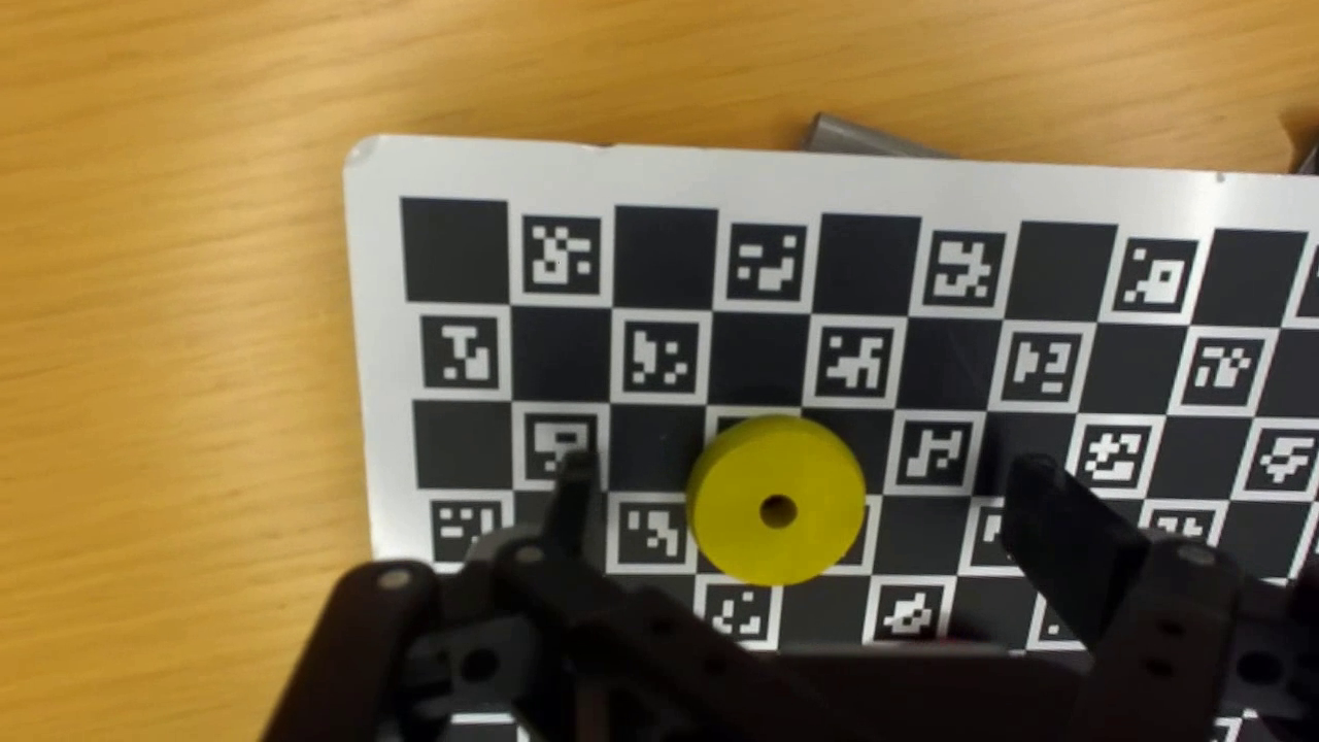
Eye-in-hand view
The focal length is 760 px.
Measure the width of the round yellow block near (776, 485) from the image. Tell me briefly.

About 1.4 inches across.

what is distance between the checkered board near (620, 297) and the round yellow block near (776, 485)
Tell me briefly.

Somewhere around 1.9 inches.

